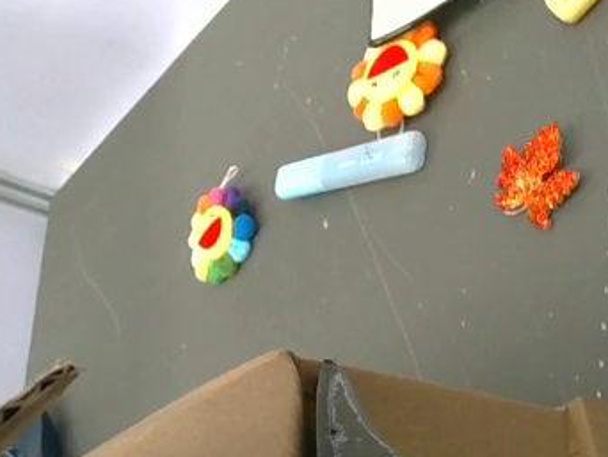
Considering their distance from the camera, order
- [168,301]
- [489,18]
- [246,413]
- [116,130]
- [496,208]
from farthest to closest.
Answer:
1. [116,130]
2. [168,301]
3. [489,18]
4. [496,208]
5. [246,413]

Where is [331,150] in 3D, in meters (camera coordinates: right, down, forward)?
(0.018, -0.050, 0.459)

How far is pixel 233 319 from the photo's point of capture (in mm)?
486

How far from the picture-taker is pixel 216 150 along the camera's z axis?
0.59 metres

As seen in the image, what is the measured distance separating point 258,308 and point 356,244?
0.10 meters

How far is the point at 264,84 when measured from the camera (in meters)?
0.56

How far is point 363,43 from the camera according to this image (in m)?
0.47

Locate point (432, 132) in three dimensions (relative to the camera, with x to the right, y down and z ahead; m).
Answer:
(0.071, -0.052, 0.387)

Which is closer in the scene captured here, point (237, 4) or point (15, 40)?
point (237, 4)

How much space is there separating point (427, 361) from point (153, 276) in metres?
0.33

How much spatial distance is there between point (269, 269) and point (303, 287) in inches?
1.70

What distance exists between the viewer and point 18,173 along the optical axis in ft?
3.04

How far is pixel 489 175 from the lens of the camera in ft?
1.13

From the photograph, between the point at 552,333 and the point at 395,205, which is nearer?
the point at 552,333

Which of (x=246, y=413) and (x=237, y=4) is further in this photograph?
(x=237, y=4)

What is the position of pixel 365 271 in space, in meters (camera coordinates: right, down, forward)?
(0.035, 0.025, 0.395)

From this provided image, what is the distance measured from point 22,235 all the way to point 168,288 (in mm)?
429

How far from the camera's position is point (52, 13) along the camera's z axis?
2.350 feet

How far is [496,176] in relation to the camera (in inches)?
13.43

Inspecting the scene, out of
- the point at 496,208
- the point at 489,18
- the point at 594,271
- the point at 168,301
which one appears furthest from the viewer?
the point at 168,301

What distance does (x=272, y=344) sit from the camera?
0.44 meters

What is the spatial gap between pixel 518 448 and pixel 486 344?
0.13 metres

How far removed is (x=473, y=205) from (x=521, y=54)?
8.0 cm
